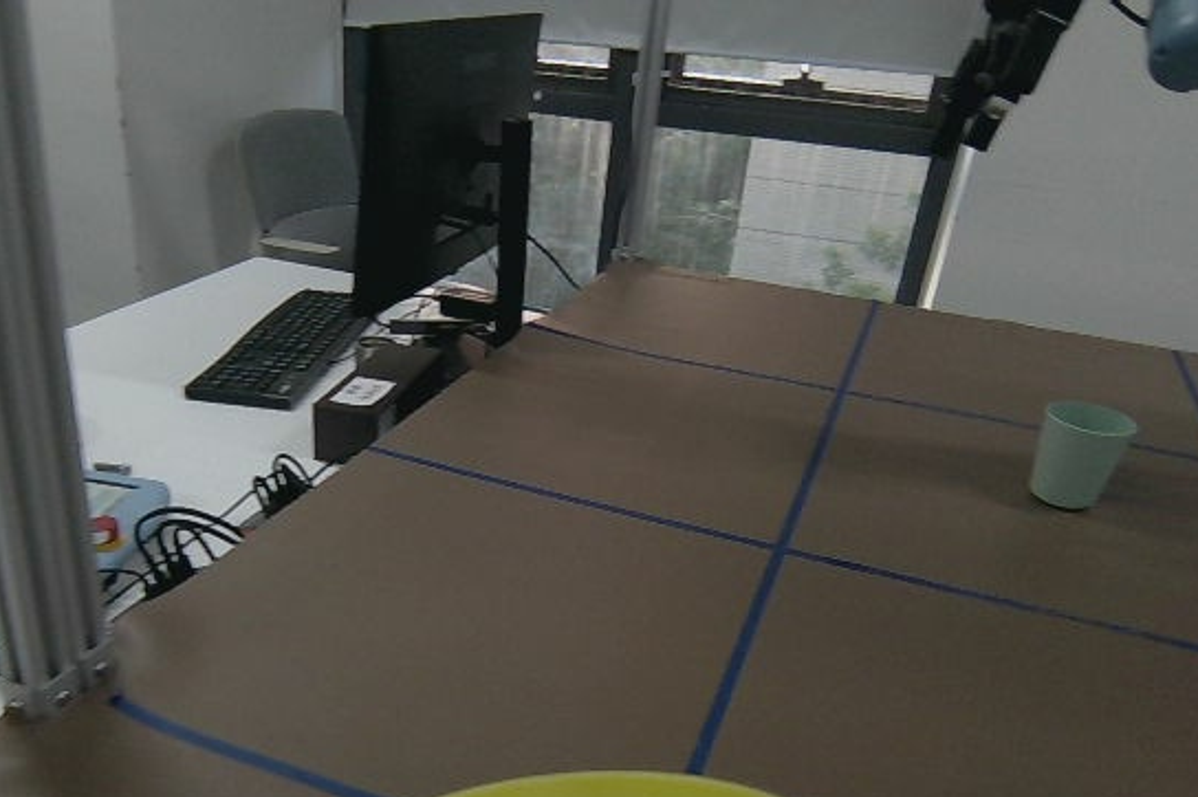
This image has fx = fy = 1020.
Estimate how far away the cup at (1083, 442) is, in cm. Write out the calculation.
Physical size ≈ 10.3 cm
Endpoints: (1062, 506), (1096, 406)
Size in the image = √((1096 - 1062)² + (506 - 406)²) = 106 px
Depth = focal length × physical size / size in the image = 1020 × 10.3 / 106 = 99.1 cm
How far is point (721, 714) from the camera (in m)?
0.667
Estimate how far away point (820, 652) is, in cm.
73.4
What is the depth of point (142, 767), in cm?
59.2
